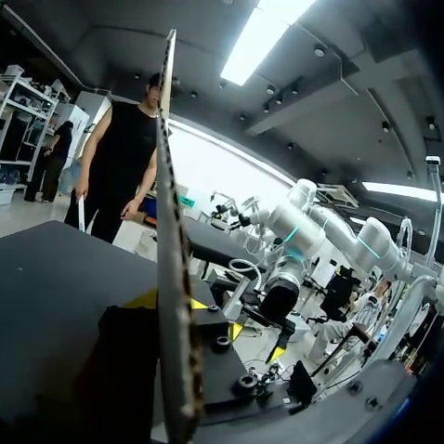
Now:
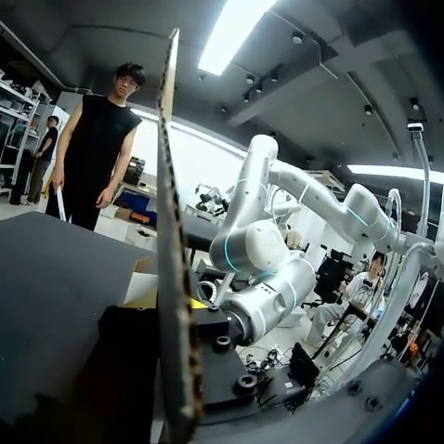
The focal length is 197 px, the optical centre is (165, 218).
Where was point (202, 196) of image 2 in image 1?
[218, 207]
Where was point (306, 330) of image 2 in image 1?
[308, 346]
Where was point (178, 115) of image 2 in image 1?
[197, 121]
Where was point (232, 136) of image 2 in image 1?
[250, 145]
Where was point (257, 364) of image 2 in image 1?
[259, 377]
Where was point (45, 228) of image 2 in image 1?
[65, 240]
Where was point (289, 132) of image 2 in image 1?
[306, 144]
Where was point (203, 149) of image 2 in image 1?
[221, 157]
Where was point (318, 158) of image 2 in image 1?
[333, 172]
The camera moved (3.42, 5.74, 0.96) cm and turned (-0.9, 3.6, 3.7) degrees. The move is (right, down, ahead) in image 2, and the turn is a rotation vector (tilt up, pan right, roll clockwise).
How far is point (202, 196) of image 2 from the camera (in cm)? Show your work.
Same point in image 1: (218, 207)
Lens distortion: small
Without the rotation = (218, 207) rotated by (0.9, -3.6, -3.7) degrees = (204, 201)
Shift in y = 201 - 196 = 5 px, too small to triangulate
Depth by eye ~ 220.7 cm
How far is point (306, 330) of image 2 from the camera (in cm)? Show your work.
Same point in image 1: (308, 346)
Lens distortion: too large to triangulate
Depth by eye ~ 170.8 cm
